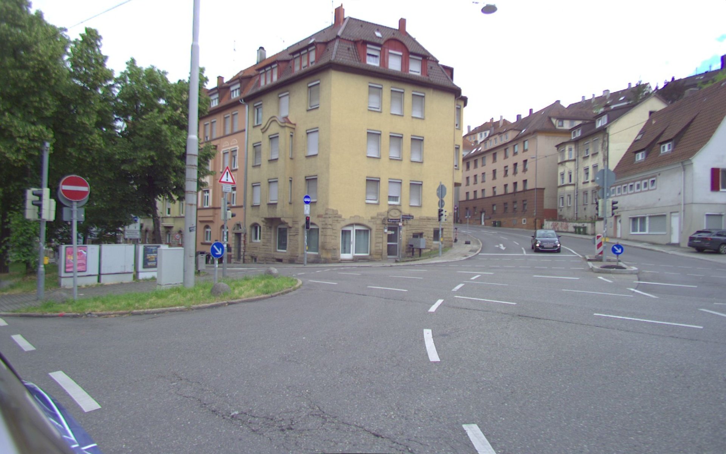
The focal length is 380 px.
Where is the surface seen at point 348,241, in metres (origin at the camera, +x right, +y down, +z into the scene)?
(-0.61, 1.07, 26.28)

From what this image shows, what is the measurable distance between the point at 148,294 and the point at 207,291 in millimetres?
2659

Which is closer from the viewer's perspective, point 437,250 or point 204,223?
point 437,250

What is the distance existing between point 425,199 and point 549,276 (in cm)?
1512

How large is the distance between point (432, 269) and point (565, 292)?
8815mm

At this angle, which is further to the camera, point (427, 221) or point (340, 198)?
point (427, 221)

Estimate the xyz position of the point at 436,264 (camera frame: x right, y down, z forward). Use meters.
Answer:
(4.55, 2.15, 21.56)

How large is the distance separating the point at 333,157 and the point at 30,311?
1878 centimetres

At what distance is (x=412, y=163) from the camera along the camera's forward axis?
2768 cm

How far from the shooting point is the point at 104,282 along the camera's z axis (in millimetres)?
14299

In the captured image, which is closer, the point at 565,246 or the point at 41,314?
the point at 41,314

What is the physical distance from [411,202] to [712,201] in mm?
20886

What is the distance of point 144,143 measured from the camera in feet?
56.2

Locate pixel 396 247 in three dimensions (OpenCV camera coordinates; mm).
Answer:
(2869, 1525, 27416)

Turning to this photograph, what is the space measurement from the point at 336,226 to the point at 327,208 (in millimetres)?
1351

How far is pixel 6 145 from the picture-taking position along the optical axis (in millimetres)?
13548

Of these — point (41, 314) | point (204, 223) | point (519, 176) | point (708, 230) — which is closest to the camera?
point (41, 314)

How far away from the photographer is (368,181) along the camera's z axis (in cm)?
2654

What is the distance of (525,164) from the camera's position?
5760 cm

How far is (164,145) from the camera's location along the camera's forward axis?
691 inches

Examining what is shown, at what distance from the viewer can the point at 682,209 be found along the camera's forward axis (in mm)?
27562

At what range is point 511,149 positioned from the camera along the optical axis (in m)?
60.3

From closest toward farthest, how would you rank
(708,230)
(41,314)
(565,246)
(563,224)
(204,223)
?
(41,314), (708,230), (565,246), (204,223), (563,224)
